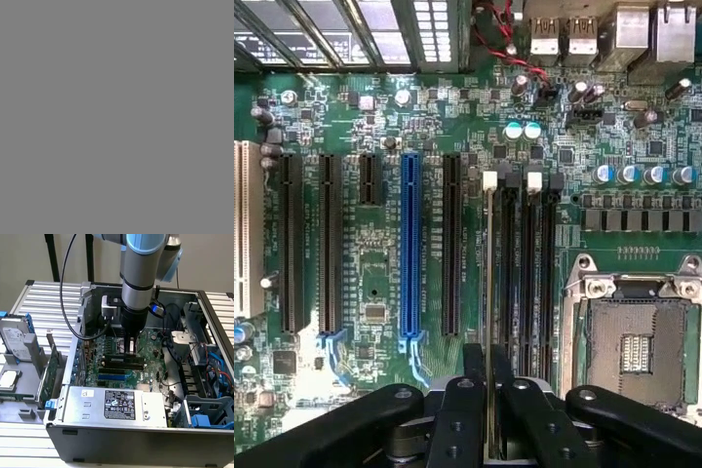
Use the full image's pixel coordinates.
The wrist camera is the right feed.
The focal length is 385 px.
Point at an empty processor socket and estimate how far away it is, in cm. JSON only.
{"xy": [638, 341], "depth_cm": 19.7}
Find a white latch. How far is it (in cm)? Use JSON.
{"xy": [489, 180], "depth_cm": 17.9}
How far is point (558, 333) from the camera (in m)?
0.198
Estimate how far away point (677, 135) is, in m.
0.195
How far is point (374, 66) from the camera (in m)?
0.191
